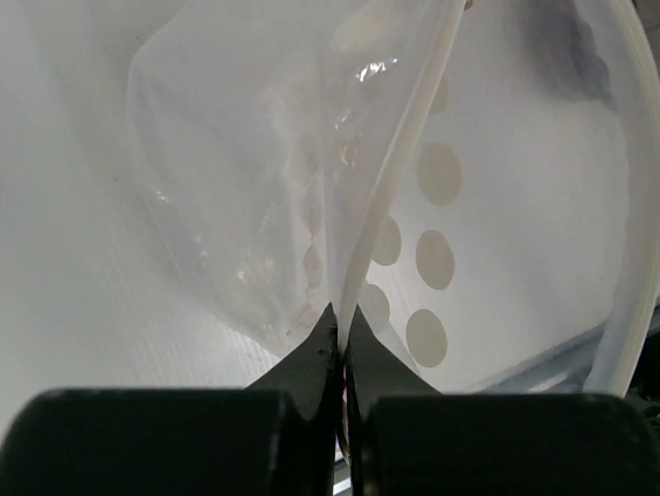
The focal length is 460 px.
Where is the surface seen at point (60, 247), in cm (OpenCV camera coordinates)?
(-18.4, -0.1, 31.4)

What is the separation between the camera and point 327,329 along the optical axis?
117 mm

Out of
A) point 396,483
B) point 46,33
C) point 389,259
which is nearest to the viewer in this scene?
point 396,483

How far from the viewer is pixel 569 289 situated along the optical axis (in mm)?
431

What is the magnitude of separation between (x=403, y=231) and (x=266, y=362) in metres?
0.15

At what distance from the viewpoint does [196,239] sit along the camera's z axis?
0.33m

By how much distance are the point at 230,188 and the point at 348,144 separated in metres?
0.09

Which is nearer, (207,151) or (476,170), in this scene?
(207,151)

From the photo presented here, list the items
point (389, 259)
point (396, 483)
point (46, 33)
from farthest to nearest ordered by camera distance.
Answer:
point (389, 259), point (46, 33), point (396, 483)

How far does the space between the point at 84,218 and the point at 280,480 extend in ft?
1.07

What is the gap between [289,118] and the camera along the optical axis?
1.119 ft

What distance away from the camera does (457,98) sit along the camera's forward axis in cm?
37.7

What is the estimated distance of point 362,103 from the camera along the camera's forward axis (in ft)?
1.14

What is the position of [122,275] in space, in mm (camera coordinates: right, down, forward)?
(-148, 19, 327)

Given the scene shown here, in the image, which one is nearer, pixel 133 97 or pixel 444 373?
pixel 133 97

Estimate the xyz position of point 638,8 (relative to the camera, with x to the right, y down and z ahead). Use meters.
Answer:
(0.284, -0.220, 0.406)

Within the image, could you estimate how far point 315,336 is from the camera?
4.41 inches

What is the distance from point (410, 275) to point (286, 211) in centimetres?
12.1

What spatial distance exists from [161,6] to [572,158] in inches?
14.31

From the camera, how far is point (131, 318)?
0.33 metres

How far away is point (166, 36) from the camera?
31.6 centimetres

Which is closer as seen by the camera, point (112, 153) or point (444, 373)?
point (112, 153)

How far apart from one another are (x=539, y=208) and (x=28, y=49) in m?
0.41
